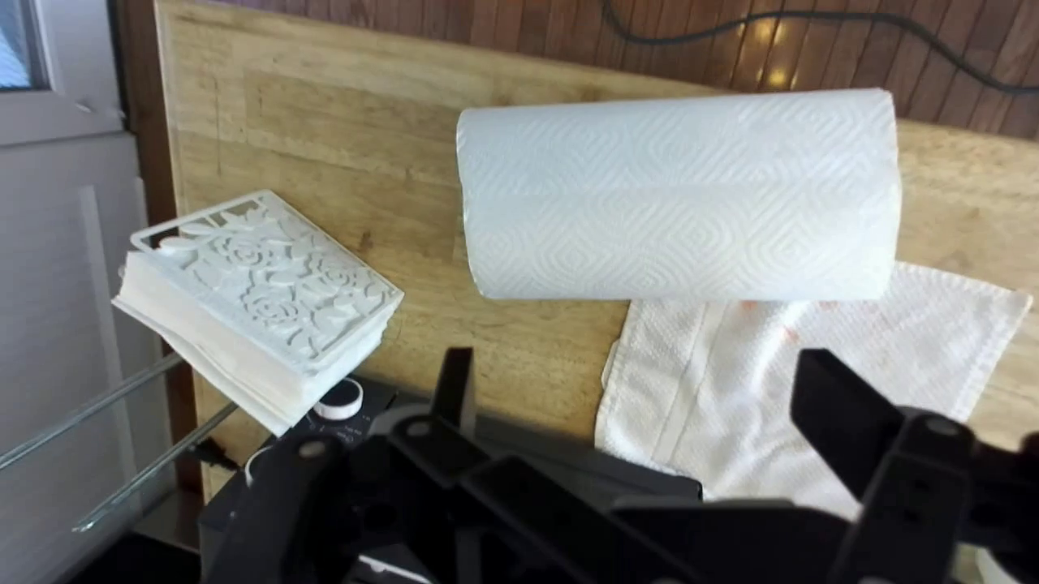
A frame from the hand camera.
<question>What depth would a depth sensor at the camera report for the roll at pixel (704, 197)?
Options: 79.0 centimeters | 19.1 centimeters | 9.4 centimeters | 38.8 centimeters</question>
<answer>38.8 centimeters</answer>
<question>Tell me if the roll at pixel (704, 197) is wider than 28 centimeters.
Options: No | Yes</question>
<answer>No</answer>
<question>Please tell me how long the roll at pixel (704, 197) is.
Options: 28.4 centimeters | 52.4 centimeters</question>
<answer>28.4 centimeters</answer>
